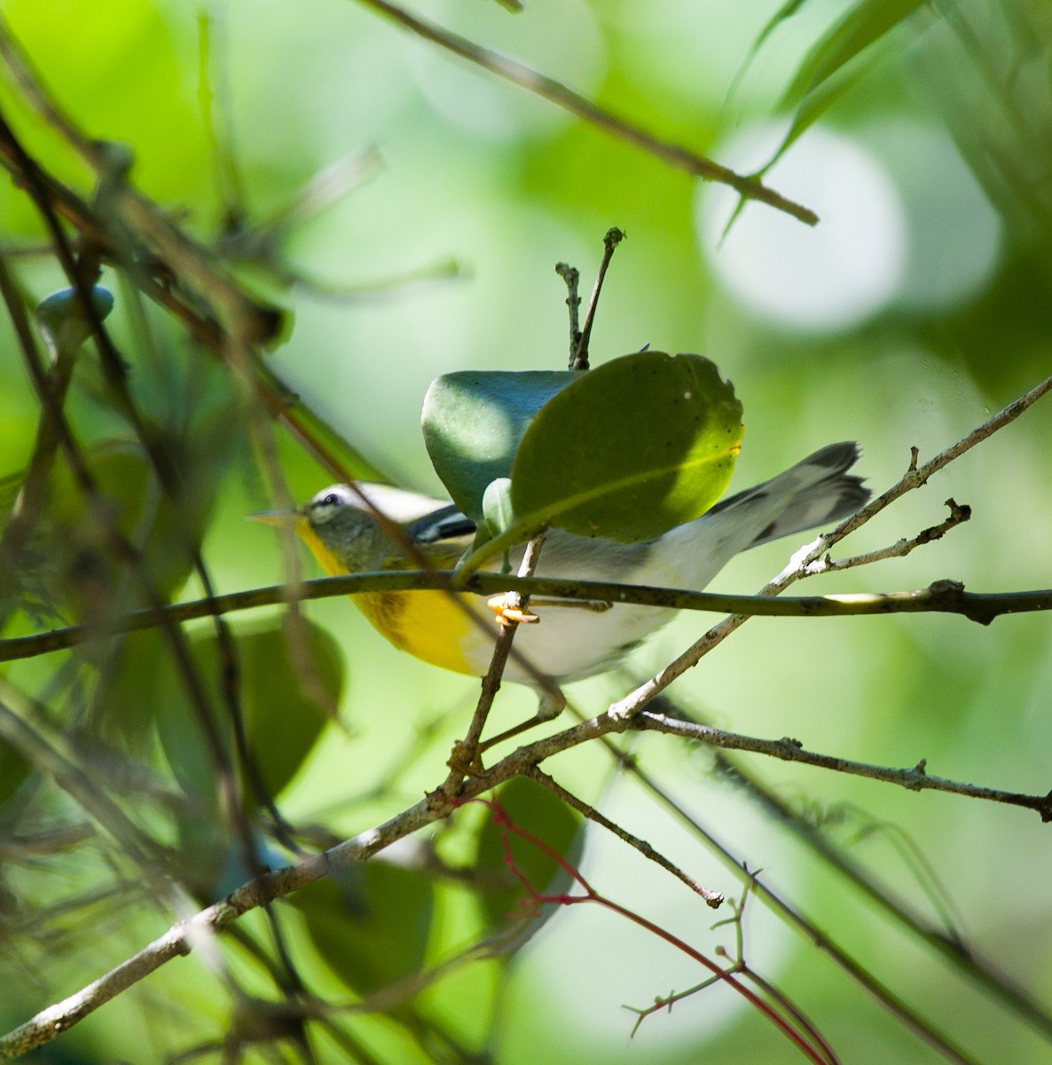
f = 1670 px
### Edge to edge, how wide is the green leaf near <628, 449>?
roughly 1.1 inches

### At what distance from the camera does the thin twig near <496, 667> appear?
The camera is 11.4 inches from the thin twig near <496, 667>.

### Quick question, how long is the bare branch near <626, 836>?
Best guess, 1.6 inches.

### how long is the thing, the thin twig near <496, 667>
2.0 inches, roughly.

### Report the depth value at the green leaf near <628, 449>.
Roughly 10.8 inches.

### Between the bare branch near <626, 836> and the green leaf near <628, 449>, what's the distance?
The distance is about 2.9 inches.

